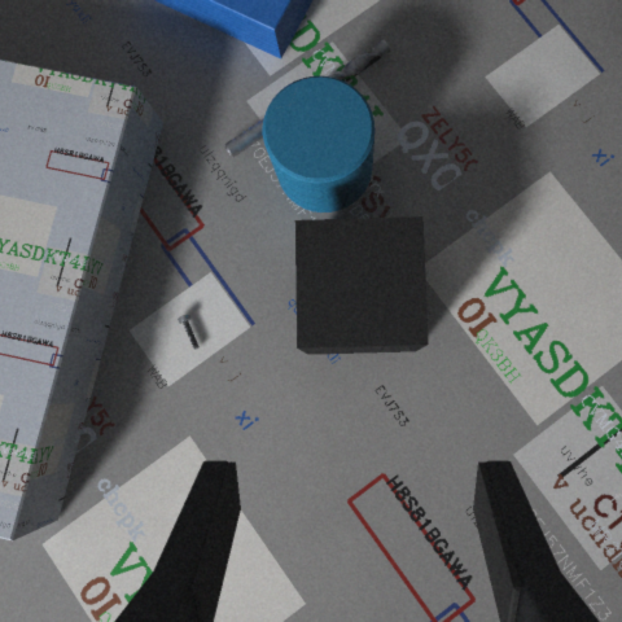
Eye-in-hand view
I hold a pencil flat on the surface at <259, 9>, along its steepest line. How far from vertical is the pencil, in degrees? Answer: 90°
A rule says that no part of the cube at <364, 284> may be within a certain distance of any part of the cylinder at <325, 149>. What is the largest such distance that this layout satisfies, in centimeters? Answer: 1.7 cm
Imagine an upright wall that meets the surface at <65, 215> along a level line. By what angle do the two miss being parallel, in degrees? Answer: 90°
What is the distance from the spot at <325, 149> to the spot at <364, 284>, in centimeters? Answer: 5.8 cm
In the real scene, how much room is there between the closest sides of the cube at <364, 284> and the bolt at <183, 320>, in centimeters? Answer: 4.9 cm
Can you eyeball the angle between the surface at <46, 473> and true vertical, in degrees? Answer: 0°
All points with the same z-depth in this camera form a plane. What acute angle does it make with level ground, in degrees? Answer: 8°
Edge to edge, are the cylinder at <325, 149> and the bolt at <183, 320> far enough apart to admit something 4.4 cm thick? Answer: Yes
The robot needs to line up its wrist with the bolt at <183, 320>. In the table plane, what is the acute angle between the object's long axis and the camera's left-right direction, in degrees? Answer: 66°
